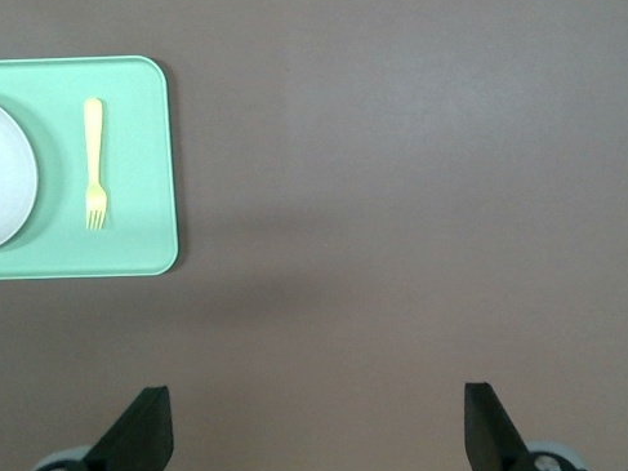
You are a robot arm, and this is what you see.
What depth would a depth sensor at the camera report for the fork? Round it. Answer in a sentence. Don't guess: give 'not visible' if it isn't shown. The z-distance from the camera to the fork is 62 cm.
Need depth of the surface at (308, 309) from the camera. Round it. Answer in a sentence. Seen from the camera, the surface at (308, 309) lies at a depth of 64 cm.
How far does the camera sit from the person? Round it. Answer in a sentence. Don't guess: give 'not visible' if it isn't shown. not visible
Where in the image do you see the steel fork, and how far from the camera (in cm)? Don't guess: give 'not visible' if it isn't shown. not visible
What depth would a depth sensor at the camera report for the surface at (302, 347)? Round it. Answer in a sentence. By my estimate, the surface at (302, 347) is 65 cm from the camera.
